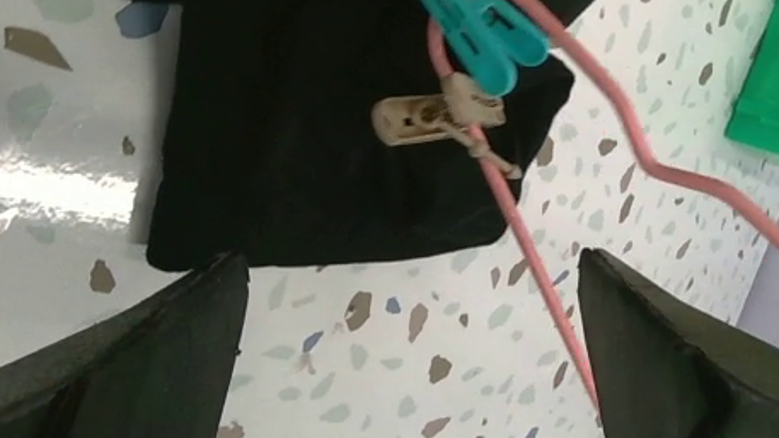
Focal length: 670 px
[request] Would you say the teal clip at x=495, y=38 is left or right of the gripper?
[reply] right
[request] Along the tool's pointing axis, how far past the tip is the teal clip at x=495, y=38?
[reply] 6.2 centimeters
